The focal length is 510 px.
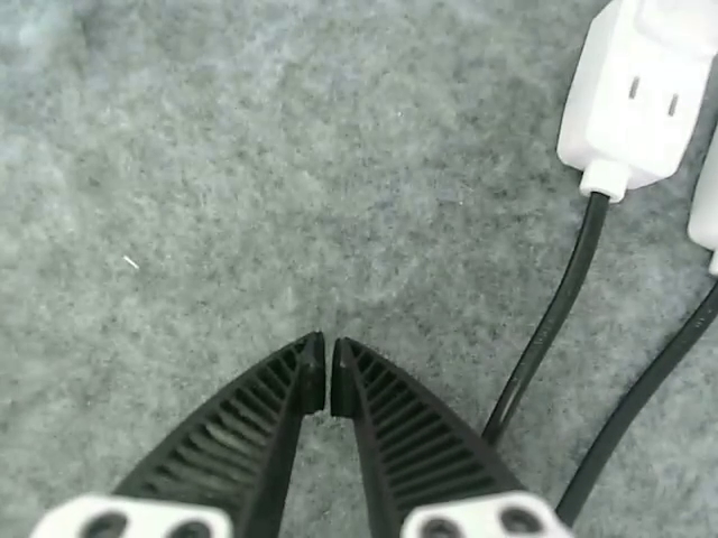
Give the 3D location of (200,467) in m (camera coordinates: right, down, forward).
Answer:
(-0.026, 0.034, 0.086)

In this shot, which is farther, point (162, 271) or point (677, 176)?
point (677, 176)

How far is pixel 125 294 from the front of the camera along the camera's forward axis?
0.433 ft

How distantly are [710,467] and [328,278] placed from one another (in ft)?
0.410

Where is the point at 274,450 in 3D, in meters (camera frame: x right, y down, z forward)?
(-0.014, 0.034, 0.091)

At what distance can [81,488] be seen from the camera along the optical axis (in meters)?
0.127

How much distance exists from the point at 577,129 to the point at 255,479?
120mm

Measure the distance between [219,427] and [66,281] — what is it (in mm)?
66

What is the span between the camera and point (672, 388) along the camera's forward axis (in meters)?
0.149

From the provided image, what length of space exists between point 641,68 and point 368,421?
0.115 meters

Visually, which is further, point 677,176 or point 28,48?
point 677,176

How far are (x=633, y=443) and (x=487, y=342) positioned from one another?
52mm

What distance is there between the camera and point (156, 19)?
0.139 metres

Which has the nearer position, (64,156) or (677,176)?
(64,156)

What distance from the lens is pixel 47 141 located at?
13.2cm

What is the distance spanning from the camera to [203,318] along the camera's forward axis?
134 millimetres

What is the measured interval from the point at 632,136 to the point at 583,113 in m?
0.014

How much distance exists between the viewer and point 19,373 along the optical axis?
127 mm

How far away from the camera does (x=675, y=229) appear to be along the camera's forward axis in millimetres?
153

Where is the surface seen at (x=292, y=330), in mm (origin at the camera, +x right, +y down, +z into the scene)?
(-17, 18, 136)

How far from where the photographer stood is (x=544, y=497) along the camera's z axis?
0.467 ft
